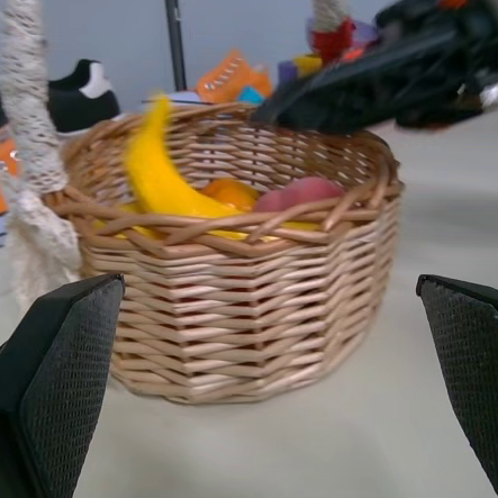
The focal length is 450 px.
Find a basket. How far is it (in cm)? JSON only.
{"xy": [229, 320], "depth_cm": 19.2}
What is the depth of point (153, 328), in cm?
19.7
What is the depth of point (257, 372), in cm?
20.7
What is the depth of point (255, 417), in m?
0.21
